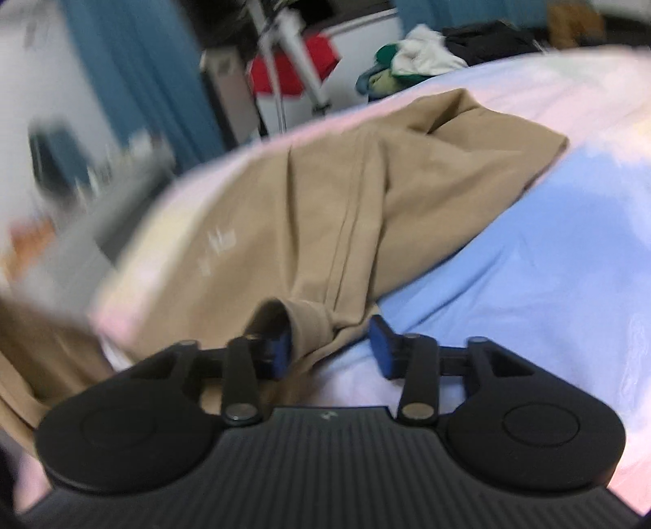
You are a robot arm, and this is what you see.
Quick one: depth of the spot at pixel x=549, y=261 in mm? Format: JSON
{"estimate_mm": 159}
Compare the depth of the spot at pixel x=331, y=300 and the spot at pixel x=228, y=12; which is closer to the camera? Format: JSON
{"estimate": "spot at pixel x=331, y=300"}
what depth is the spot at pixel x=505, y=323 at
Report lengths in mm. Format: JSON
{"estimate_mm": 145}
